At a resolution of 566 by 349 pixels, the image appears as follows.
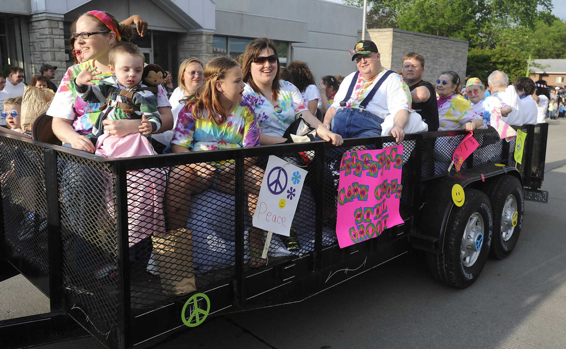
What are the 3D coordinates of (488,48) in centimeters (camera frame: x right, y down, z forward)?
(1764, -1083, 3934)

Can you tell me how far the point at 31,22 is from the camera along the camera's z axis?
10992 mm

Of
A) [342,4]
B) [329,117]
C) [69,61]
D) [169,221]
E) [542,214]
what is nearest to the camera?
[169,221]

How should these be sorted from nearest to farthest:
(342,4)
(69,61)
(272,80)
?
(272,80), (69,61), (342,4)

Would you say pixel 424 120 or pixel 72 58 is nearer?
pixel 424 120

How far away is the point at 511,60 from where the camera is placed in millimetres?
33094

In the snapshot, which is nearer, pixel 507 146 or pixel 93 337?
pixel 93 337

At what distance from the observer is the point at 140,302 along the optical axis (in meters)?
2.24

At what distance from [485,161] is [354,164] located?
2233mm

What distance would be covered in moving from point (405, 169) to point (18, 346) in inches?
109

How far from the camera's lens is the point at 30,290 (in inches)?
156

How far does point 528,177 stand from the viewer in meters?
5.57

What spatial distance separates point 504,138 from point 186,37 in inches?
461

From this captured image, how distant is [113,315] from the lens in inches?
81.0

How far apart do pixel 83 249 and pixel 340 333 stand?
1965 millimetres

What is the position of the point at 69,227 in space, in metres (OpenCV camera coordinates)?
(-1.06, 0.27, 2.29)

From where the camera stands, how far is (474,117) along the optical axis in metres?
4.71

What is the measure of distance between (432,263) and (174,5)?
11.7 meters

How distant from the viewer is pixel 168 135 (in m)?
3.46

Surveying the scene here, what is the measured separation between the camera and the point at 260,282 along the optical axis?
2.61 m

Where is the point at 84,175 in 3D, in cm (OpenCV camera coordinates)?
(-93, 0, 214)

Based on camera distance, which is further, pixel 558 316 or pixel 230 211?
pixel 558 316

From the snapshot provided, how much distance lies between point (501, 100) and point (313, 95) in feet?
8.31
